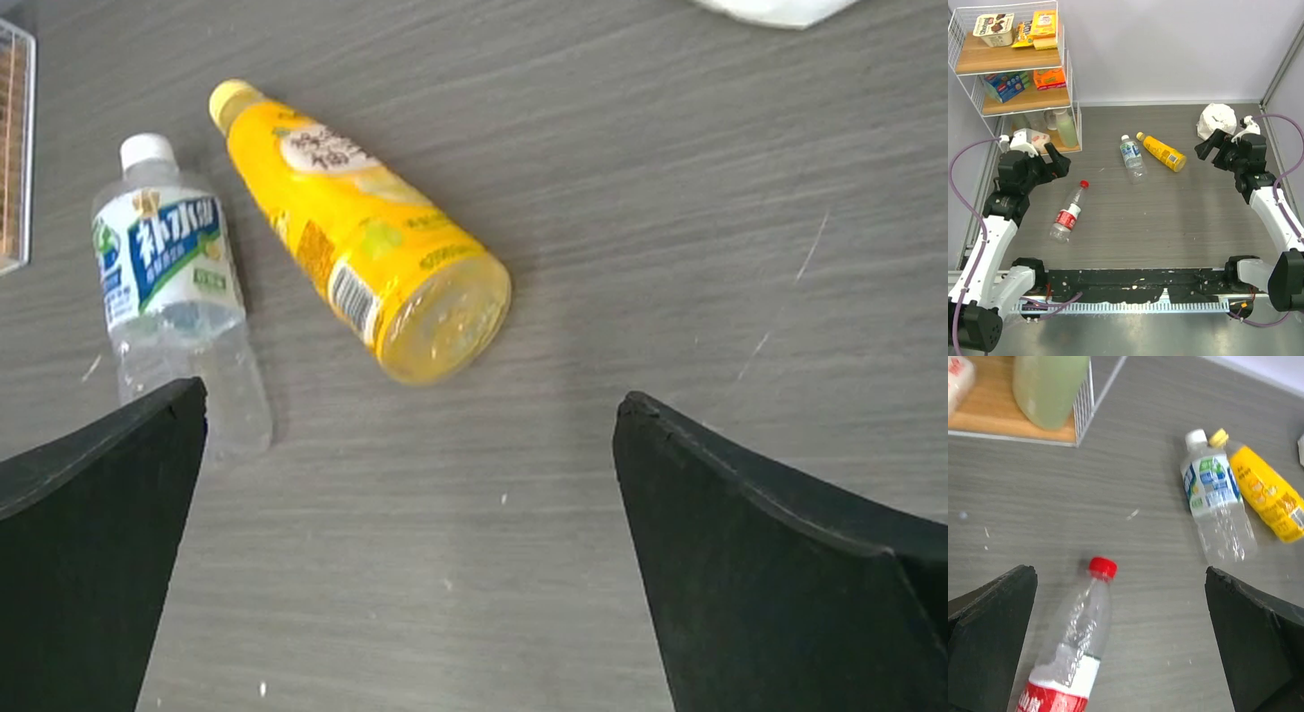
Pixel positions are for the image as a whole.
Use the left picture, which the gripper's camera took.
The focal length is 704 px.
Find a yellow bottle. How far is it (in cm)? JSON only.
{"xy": [372, 244], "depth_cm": 29.0}
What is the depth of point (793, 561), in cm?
7.7
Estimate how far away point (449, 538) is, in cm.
32.9
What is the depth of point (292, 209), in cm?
32.2
